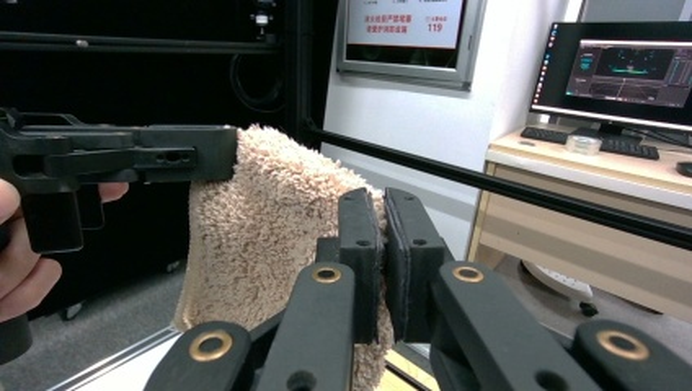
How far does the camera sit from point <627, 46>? Point <627, 46> has a depth from the camera of 127.1 centimetres.
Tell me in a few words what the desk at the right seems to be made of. Light-coloured wood or wood laminate.
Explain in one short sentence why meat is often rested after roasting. Resting helps the meat hold on to its juices when it is cut.
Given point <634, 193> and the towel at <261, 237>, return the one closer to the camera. For point <634, 193> versus the towel at <261, 237>, closer to the camera is the towel at <261, 237>.
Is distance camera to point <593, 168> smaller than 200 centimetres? Yes
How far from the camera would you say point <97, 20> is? The picture puts point <97, 20> at a depth of 104.3 centimetres.
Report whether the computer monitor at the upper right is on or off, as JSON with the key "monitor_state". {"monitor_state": "on"}
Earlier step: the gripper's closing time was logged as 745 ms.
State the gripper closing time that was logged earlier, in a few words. 745 ms.
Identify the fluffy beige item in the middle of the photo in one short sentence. It is a towel or similar cloth.
